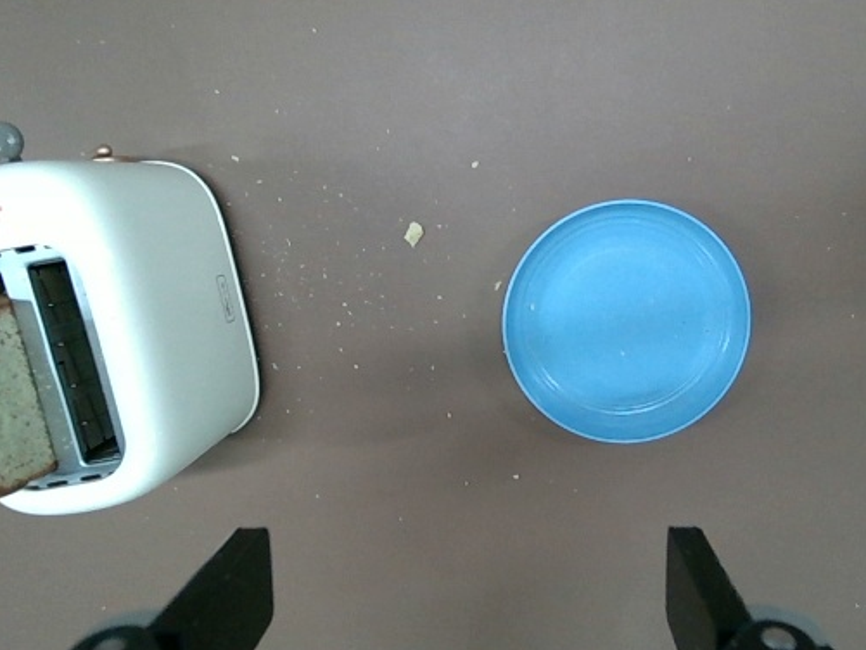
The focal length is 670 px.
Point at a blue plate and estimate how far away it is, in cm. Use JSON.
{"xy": [624, 301], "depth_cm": 55.0}
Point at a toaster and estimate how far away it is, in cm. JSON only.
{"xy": [106, 246], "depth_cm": 39.7}
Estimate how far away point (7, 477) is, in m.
0.377
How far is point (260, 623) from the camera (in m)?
0.145
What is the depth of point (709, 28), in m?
0.520
